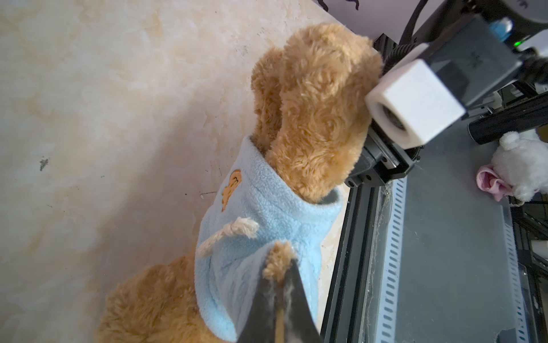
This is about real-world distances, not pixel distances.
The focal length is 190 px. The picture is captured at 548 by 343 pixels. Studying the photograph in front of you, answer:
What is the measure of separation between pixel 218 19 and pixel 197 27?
4.6cm

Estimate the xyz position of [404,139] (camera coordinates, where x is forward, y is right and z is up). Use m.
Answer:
(0.099, 0.066, 0.012)

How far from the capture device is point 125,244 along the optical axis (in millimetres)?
230

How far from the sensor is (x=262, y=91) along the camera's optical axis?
166mm

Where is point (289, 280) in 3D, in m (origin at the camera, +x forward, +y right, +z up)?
(0.076, 0.005, -0.043)

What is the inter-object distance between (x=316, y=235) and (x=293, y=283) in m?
0.051

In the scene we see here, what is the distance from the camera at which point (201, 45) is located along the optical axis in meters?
0.344

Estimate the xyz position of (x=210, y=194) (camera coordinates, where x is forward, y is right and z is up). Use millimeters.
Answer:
(279, -97, -43)

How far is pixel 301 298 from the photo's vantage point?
6.8 centimetres

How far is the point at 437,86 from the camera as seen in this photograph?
0.264 feet

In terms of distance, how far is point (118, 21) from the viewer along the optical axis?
0.305 m

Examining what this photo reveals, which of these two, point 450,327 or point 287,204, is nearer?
point 287,204

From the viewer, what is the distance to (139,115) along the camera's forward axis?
27.6cm

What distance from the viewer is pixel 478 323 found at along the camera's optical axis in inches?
14.87

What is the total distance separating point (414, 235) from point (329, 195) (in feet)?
1.215

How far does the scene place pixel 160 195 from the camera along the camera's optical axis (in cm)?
25.7

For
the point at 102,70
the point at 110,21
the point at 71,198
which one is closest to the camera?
the point at 71,198

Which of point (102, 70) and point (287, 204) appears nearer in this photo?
point (287, 204)

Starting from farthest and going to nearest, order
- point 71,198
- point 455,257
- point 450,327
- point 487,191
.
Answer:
1. point 487,191
2. point 455,257
3. point 450,327
4. point 71,198

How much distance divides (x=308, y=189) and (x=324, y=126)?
3.8cm

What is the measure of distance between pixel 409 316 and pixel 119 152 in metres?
0.517

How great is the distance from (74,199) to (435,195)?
2.105 feet

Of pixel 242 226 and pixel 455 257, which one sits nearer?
pixel 242 226
